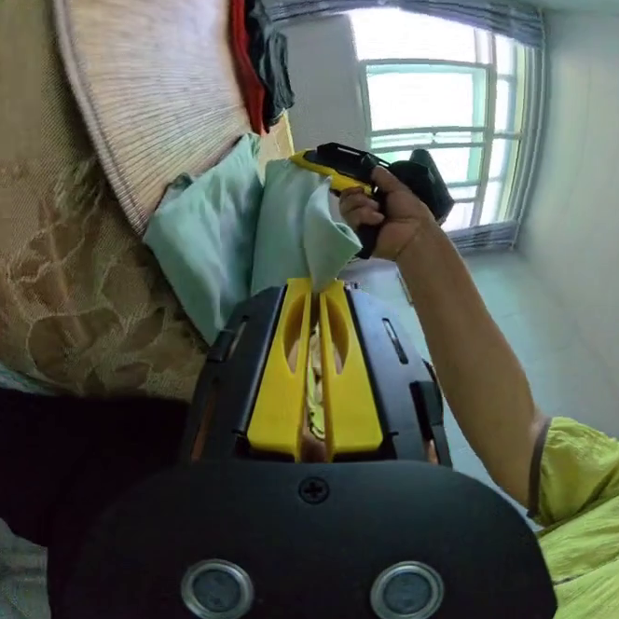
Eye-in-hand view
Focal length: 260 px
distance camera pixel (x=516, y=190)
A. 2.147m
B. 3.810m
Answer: A
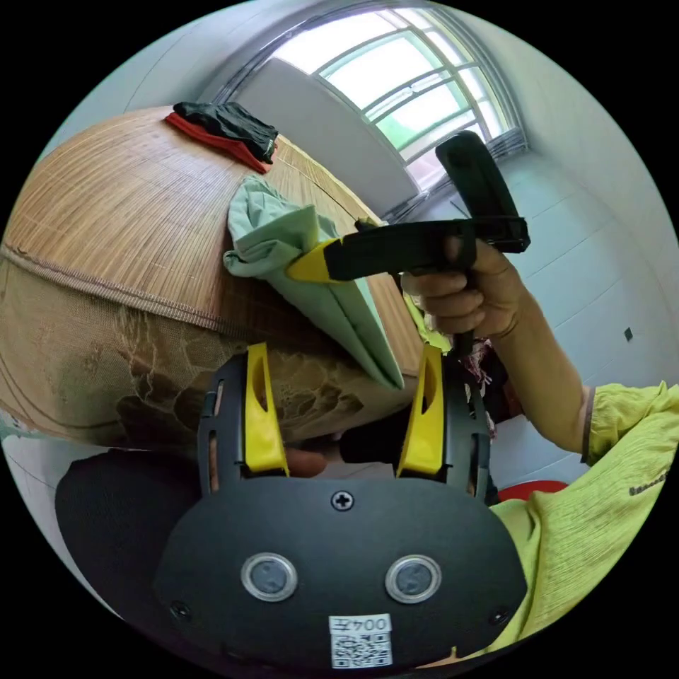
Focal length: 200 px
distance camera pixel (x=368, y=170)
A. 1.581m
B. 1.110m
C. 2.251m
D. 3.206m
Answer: A
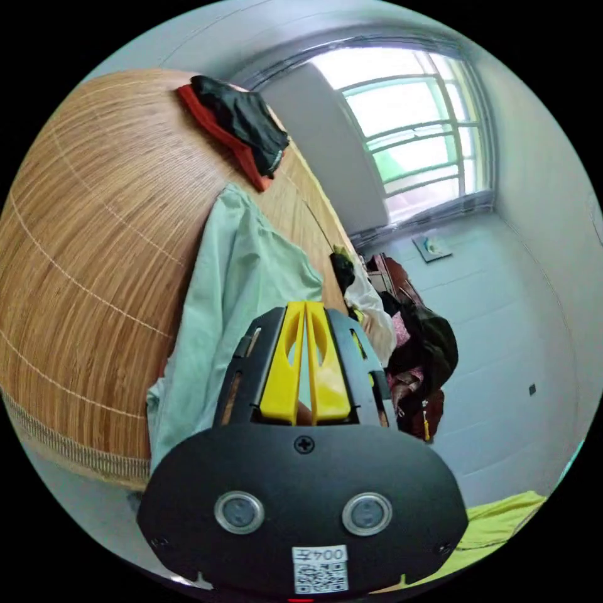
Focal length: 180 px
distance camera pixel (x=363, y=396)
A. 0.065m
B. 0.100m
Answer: A
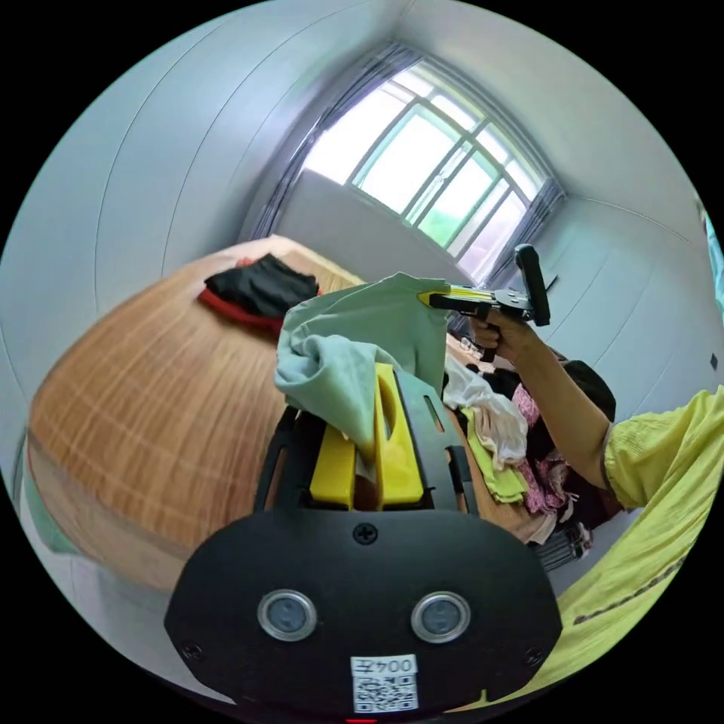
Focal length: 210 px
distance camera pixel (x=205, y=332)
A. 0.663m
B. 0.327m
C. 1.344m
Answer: B
